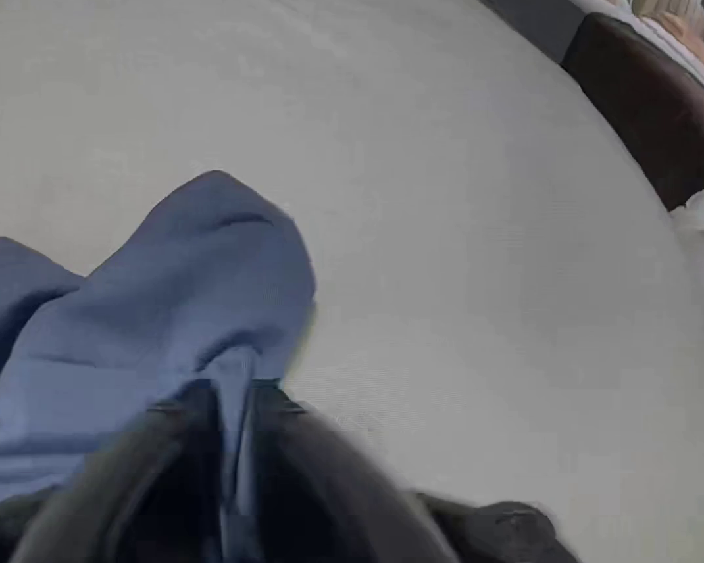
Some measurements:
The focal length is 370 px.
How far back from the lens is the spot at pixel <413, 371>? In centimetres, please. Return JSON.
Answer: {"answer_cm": 14.8}
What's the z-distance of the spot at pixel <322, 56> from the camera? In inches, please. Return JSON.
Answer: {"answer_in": 9.7}
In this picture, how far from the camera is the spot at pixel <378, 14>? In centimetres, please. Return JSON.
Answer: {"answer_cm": 31.6}
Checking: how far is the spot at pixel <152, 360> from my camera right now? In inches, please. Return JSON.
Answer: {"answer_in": 4.1}
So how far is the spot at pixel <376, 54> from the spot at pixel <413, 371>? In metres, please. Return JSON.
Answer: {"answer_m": 0.245}
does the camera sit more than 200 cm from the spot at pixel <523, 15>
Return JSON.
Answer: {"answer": false}
